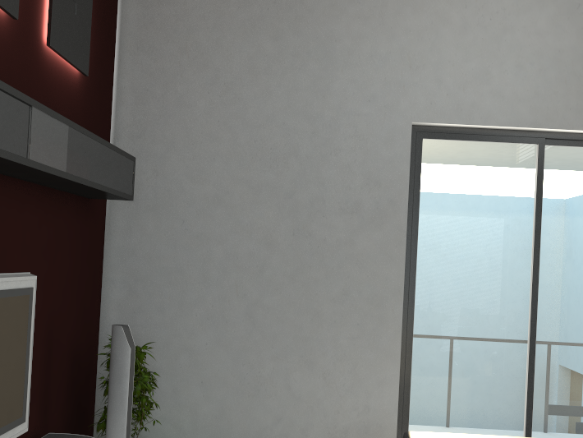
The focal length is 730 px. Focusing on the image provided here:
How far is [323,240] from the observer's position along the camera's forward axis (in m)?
5.42

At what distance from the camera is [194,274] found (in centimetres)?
544

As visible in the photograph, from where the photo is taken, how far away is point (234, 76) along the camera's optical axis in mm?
5511

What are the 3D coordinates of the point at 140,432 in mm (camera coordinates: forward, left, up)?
(5382, 1126, -1588)

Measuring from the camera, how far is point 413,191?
18.1ft

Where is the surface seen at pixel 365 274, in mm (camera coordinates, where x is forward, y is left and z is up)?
(5390, -553, -416)

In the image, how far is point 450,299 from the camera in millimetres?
5458

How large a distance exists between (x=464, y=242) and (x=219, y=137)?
2.00m

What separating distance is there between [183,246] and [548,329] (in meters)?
2.82

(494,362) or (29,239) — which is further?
(494,362)

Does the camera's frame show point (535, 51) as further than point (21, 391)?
Yes

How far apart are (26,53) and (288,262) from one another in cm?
236

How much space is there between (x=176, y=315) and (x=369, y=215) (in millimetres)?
1617

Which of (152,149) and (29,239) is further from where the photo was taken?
(152,149)

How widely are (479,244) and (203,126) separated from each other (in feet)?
7.41

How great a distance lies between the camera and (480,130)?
5.52 m

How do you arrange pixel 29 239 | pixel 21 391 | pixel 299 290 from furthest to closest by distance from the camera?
pixel 299 290 → pixel 29 239 → pixel 21 391

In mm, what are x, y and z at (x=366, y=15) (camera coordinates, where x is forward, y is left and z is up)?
(5504, -564, 1522)

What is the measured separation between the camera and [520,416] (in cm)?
539

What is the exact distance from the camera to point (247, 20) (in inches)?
218

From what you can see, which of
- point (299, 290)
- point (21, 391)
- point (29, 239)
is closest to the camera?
point (21, 391)

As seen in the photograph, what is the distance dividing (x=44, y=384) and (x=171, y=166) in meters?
1.87

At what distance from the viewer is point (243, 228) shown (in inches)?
214
